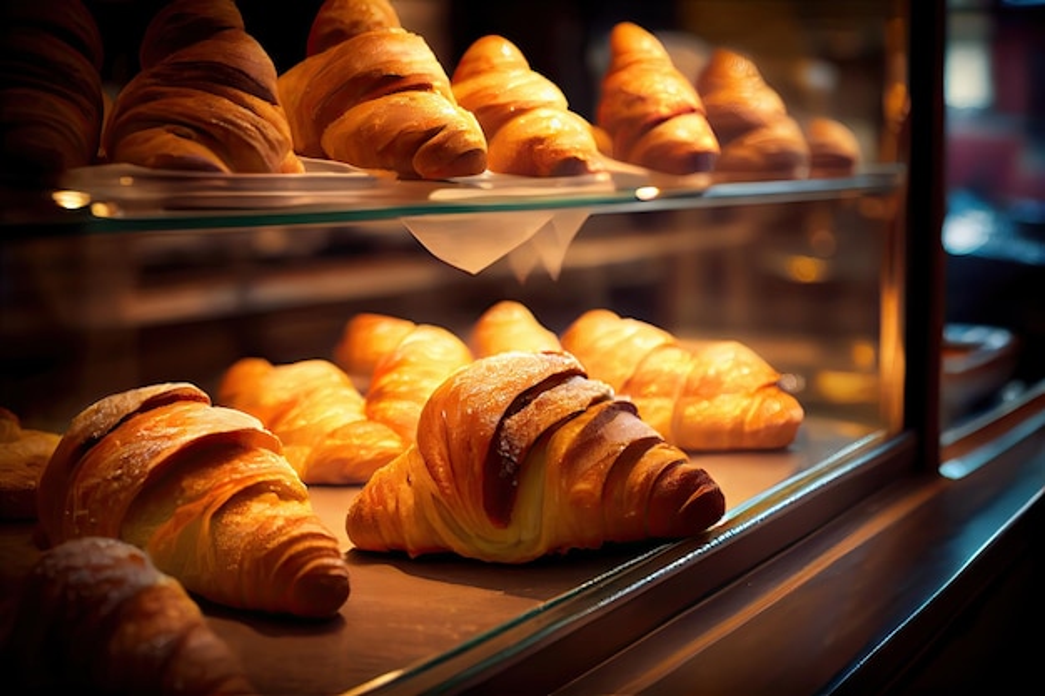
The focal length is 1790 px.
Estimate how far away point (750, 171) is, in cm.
90.0
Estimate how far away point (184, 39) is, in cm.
66.7
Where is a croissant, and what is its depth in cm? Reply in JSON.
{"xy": [530, 469], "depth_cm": 70.9}
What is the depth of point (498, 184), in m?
0.746
